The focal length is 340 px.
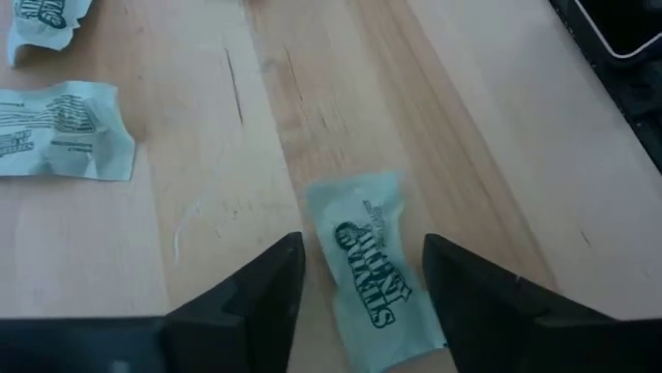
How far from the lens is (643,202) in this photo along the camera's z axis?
5.06 inches

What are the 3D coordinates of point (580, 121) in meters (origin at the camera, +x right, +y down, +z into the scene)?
(0.103, -0.028, 0.138)

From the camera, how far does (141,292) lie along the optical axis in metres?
0.103

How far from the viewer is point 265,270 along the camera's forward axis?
0.078 metres

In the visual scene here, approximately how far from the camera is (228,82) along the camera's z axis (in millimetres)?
129

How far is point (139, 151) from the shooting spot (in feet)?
0.384

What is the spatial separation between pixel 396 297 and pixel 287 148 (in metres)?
0.063

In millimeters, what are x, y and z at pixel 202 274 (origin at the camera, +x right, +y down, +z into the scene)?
(-42, 27, 106)

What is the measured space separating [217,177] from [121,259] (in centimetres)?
3.9

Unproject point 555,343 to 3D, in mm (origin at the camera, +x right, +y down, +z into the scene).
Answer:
(34, 24, 51)

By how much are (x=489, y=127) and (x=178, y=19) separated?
134 mm

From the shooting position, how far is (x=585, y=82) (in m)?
0.145

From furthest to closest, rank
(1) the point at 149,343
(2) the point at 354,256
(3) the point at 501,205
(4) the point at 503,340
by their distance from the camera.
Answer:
(3) the point at 501,205 → (2) the point at 354,256 → (4) the point at 503,340 → (1) the point at 149,343

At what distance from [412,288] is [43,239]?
11.7cm

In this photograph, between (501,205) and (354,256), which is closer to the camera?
(354,256)

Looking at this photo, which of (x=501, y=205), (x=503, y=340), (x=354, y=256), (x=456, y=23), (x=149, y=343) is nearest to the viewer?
(x=149, y=343)

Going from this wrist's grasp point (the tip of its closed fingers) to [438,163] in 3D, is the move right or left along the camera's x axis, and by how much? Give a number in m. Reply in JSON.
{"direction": "right", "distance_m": 0.029}

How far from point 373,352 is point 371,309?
0.013 meters

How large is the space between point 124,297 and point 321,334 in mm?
61

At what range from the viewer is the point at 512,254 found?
0.117m

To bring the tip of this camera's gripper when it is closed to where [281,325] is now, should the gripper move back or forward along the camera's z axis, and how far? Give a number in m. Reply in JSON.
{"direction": "back", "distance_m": 0.031}

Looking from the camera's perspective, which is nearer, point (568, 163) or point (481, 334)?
point (481, 334)

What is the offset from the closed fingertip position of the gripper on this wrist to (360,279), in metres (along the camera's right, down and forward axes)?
(-0.002, 0.008, -0.008)

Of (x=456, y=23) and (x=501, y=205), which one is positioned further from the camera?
(x=456, y=23)

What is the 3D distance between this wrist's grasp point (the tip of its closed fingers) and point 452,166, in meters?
0.047

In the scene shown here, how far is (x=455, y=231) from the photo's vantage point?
0.387 ft

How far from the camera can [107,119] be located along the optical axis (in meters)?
0.112
